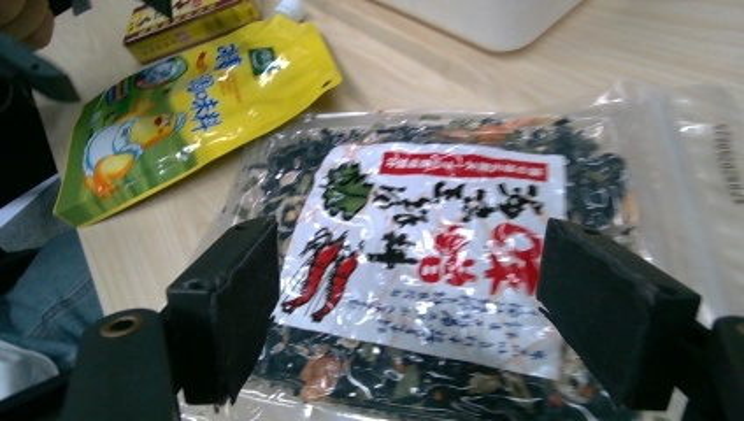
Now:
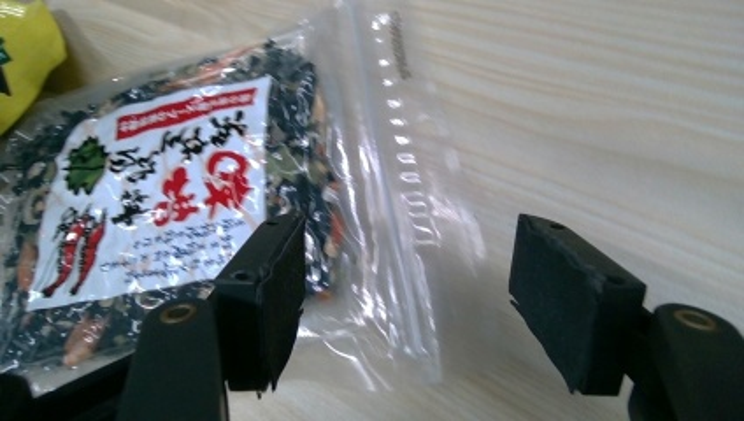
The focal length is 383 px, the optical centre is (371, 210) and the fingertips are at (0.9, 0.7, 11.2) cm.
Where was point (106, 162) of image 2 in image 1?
[369, 193]
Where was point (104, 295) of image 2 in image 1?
[350, 335]
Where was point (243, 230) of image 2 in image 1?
[535, 322]
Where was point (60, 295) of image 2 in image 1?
[299, 316]
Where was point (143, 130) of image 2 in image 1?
[411, 172]
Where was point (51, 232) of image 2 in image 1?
[301, 246]
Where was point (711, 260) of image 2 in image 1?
out of view
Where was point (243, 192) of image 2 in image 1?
[535, 277]
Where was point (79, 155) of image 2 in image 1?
[338, 176]
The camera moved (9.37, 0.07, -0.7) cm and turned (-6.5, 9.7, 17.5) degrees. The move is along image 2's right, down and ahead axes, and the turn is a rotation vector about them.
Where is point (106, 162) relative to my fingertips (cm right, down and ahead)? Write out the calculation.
Match in image 1: (369, 193)
Lens distortion: small
Without the rotation = (369, 193) rotated by (6.5, -9.7, -17.5) degrees = (292, 160)
Shift in x = 292 - 106 = 186 px
Pixels from centre = 292 - 371 = -79 px
Depth = (focal length * move right - pixels from centre * move ahead) / shift = (383 * 9.37 - (-79) * (-0.7)) / 186 = (3588.71 - 55.3) / 186 = 3533.41 / 186 = 19.0 cm
Right of the camera ≈ -13.3 cm
Down from the camera ≈ -2.4 cm
Offset = (right, down, depth) - fingertips = (-13.3, -2.4, 19.0) - (0.9, 0.7, 11.2) = (-14.2, -3.1, 7.8) cm
Would closing now pinch that exact spot? no
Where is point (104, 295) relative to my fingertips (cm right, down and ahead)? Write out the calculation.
Match in image 1: (350, 335)
Lens distortion: small
Without the rotation = (350, 335) rotated by (6.5, -9.7, -17.5) degrees = (318, 301)
Shift in x = 318 - 104 = 214 px
Pixels from centre = 318 - 371 = -53 px
Depth = (focal length * move right - pixels from centre * move ahead) / shift = (383 * 9.37 - (-53) * (-0.7)) / 214 = (3588.71 - 37.1) / 214 = 3551.61 / 214 = 16.6 cm
Right of the camera = (x - centre x) * depth / focal length = (104 - 371) * 16.6 / 383 = -11.6 cm
Down from the camera = (y - centre y) * depth / focal length = (295 - 210) * 16.6 / 383 = 3.7 cm
Offset = (right, down, depth) - fingertips = (-11.6, 3.7, 16.6) - (0.9, 0.7, 11.2) = (-12.5, 3.0, 5.4) cm
Would closing now pinch that exact spot? no
